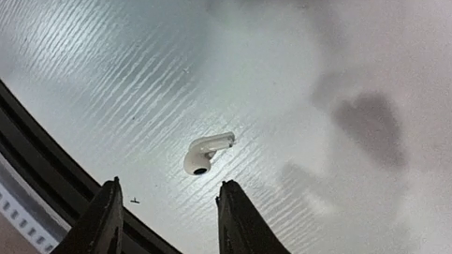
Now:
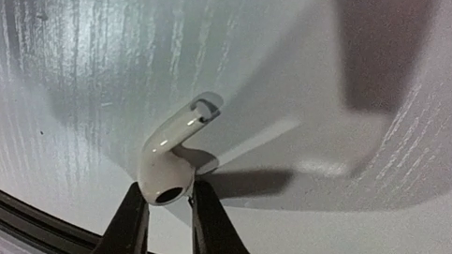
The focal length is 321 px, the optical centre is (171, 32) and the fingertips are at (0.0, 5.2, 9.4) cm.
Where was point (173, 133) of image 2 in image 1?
[216, 146]
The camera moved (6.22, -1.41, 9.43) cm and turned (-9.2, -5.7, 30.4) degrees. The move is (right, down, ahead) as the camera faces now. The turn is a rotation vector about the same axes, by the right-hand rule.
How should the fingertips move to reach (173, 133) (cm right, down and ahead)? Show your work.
Match in image 1: (216, 146)
Lens distortion: too large to triangulate
Depth by eye ≈ 8.0 cm
Right of the camera = (x - centre x) · depth / focal length = (173 - 171) · 8.0 / 321 = 0.0 cm
Down from the camera = (y - centre y) · depth / focal length = (133 - 32) · 8.0 / 321 = 2.5 cm
Offset = (right, down, depth) - fingertips = (0.0, 2.5, 8.0) - (0.0, 5.2, 9.4) = (0.0, -2.7, -1.4) cm
Between the fingers? no
